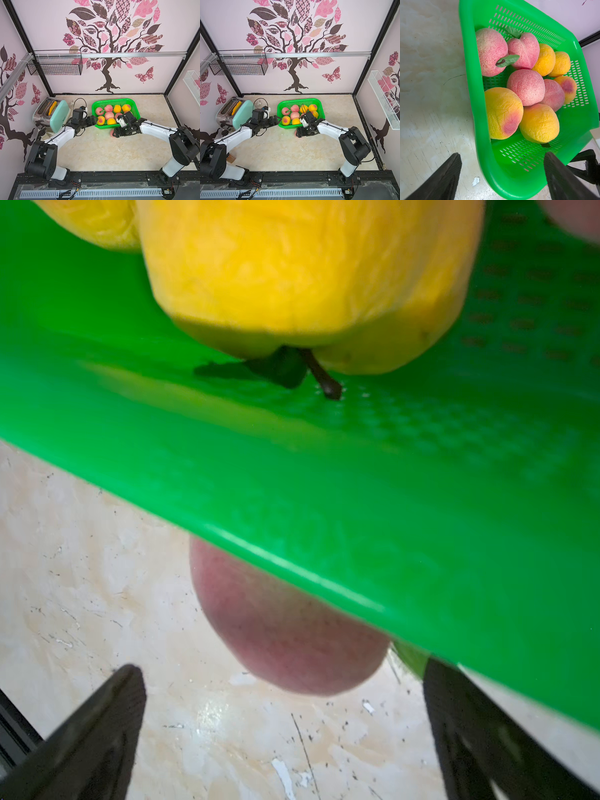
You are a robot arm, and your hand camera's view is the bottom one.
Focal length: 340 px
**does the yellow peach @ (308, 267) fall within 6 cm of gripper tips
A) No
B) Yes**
A

